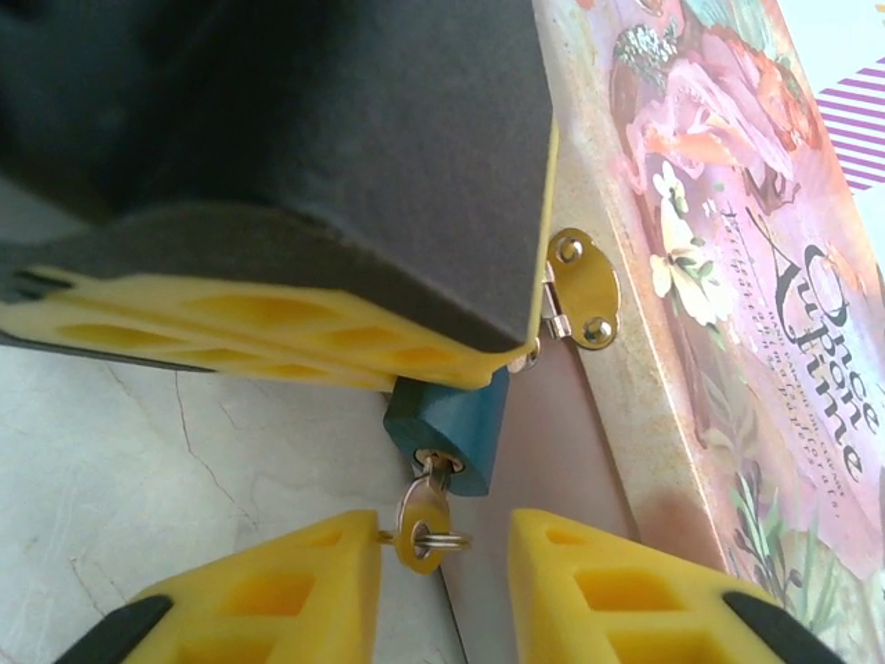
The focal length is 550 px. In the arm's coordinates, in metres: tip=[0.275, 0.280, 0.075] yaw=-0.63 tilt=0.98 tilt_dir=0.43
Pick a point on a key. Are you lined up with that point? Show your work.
Key: at (425, 520)
Spot straight below the gripper: (444, 538)
Error right in the image ~ -0.006 m
Error up in the image ~ 0.003 m
Image right, in the arm's axes = (cos(yaw), sin(yaw)) = (cos(-0.63), sin(-0.63)) = (0.808, -0.589)
Image up, in the arm's axes = (-sin(yaw), cos(yaw)) = (0.589, 0.808)
Move = error right * image right + error up * image up = -0.006 * (0.808, -0.589) + 0.003 * (0.589, 0.808) = (-0.003, 0.006) m
Target = tip + move = (0.275, 0.280) + (-0.003, 0.006) = (0.272, 0.286) m
Length of the move = sqrt((-0.003)**2 + 0.006**2) = 0.007 m
Lined up (within 0.02 m)? 0.007 < 0.02, so yes
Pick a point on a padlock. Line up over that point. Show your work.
Padlock: at (450, 428)
Spot straight below the gripper: (444, 538)
Error right in the image ~ -0.010 m
Error up in the image ~ 0.016 m
Image right, in the arm's axes = (cos(yaw), sin(yaw)) = (cos(-0.63), sin(-0.63)) = (0.808, -0.589)
Image up, in the arm's axes = (-sin(yaw), cos(yaw)) = (0.589, 0.808)
Move = error right * image right + error up * image up = -0.010 * (0.808, -0.589) + 0.016 * (0.589, 0.808) = (0.001, 0.019) m
Target = tip + move = (0.275, 0.280) + (0.001, 0.019) = (0.276, 0.299) m
Length of the move = sqrt(0.001**2 + 0.019**2) = 0.019 m
Lined up already (within 0.02 m)? 0.019 < 0.02, so yes
